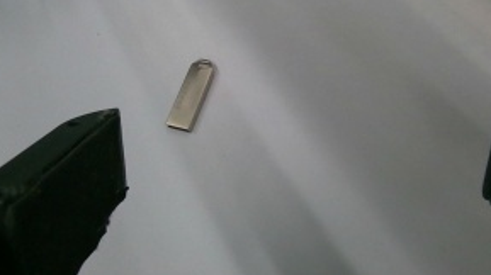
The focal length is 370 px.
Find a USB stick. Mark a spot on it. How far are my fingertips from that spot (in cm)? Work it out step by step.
Where the fingertips would meet: at (295, 114), depth ≈ 11.2 cm
USB stick: at (191, 95), depth ≈ 18.3 cm
Forward = object depth - fingertip depth = 18.3 - 11.2 = 7.1 cm
Right of the fingertips ≈ -4.6 cm
Down from the fingertips ≈ -0.5 cm
Total distance = √(forward² + right² + down²) = √(7.1² + (-4.6)² + (-0.5)²) = 8.5 cm
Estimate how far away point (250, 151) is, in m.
0.169
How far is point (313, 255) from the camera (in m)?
0.146
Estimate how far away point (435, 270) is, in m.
0.137
